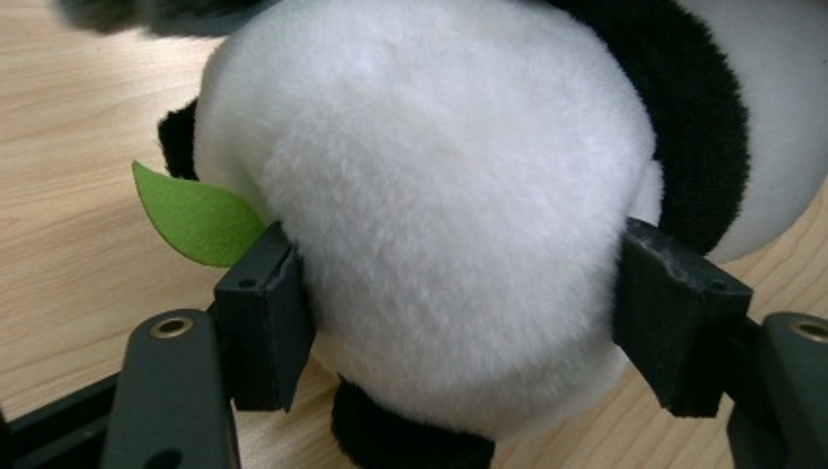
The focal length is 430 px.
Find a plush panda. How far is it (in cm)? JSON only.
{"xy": [450, 196], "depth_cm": 8.3}
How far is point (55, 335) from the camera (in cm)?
13.7
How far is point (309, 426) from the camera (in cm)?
13.5
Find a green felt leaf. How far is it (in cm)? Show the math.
Position in the image: (196, 213)
Endpoints: (181, 252), (202, 185)
Apparent size = sqrt((202 - 181)^2 + (252 - 185)^2) = 70 px
Physical size: about 1.3 cm
Distance = focal length * physical size / apparent size = 430 * 1.3 / 70 = 8.0 cm
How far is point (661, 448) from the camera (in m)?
0.155
